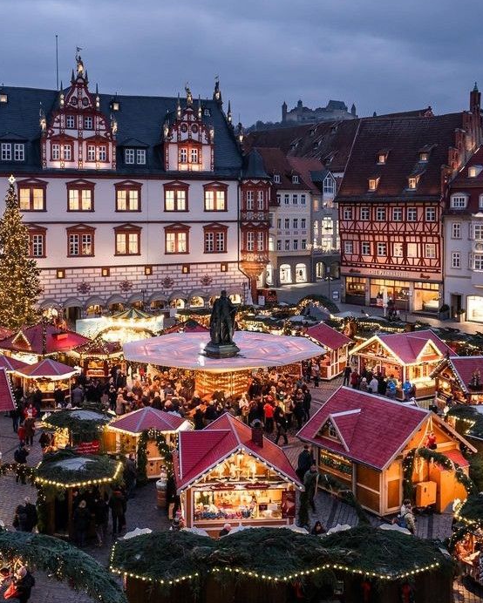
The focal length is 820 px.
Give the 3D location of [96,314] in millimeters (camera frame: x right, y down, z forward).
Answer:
(-9087, 791, 50964)

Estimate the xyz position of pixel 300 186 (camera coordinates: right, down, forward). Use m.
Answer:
(4.91, -9.58, 68.77)

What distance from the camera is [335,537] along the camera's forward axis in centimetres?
1495

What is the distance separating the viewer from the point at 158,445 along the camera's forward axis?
73.6 ft

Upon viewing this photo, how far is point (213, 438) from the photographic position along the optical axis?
65.6 feet

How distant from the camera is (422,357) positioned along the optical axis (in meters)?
32.9

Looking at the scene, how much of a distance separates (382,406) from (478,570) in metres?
6.05

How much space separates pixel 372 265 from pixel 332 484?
141ft

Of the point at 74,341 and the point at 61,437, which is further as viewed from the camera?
the point at 74,341

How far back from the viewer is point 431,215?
55.6 metres

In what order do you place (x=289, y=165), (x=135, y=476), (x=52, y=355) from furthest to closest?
1. (x=289, y=165)
2. (x=52, y=355)
3. (x=135, y=476)

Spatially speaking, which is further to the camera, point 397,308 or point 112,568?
point 397,308

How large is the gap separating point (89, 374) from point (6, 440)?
7.55m

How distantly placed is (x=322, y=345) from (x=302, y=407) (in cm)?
874

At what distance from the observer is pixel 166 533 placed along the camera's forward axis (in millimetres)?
14779

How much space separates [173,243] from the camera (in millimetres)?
53897

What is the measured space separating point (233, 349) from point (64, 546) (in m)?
20.1

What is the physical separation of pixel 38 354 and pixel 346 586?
21905 millimetres

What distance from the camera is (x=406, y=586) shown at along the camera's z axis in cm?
1419

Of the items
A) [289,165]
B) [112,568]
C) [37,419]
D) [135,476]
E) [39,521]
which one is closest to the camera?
[112,568]

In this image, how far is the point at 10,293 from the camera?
134ft

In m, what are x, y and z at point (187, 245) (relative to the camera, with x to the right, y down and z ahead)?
(-3.62, -3.74, 54.36)

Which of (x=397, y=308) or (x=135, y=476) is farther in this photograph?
(x=397, y=308)
